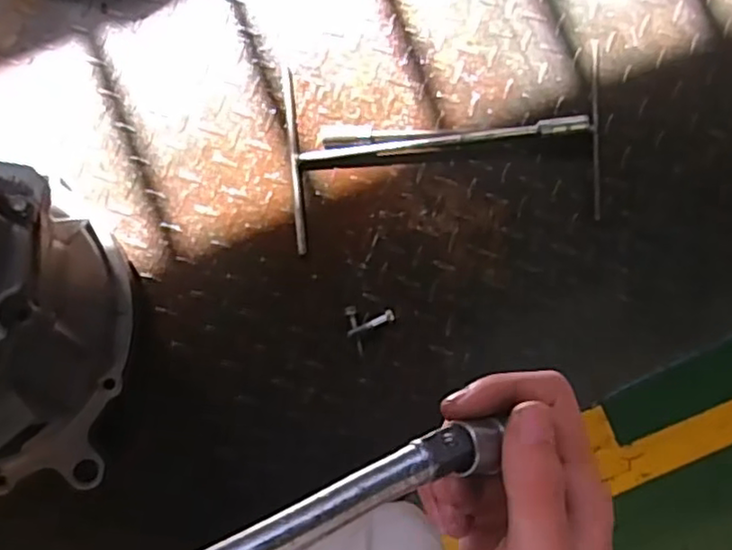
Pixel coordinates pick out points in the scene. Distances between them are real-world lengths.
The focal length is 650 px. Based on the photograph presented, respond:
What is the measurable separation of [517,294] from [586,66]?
9.89 inches

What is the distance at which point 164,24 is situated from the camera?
0.700m

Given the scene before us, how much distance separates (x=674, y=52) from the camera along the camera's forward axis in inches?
26.87

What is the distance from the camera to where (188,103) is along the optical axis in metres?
0.696

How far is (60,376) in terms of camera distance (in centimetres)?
54.9

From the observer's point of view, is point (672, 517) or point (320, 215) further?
point (672, 517)

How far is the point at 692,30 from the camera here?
27.01 inches

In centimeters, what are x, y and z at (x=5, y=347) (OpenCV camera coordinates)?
(-24.8, 5.0, 45.6)

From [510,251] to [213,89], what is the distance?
0.356 m

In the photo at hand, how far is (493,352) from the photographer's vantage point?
0.676 m

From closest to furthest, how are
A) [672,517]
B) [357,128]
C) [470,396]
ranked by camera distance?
[470,396] < [357,128] < [672,517]

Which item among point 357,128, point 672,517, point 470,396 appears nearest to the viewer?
point 470,396

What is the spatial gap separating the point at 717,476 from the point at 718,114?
100.4cm

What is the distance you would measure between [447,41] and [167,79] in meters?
0.298

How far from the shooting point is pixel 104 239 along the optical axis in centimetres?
65.7

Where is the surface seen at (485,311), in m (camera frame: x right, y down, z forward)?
(0.125, 0.038, 0.678)

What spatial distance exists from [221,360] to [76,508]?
203 mm

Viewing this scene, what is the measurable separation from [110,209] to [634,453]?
116.1 cm

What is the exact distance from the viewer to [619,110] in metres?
0.679

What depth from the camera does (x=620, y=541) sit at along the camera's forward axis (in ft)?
4.550

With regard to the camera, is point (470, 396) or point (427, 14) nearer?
point (470, 396)

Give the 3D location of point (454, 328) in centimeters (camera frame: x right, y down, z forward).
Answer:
(9.2, 5.6, 67.7)

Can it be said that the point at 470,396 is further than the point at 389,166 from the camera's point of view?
No
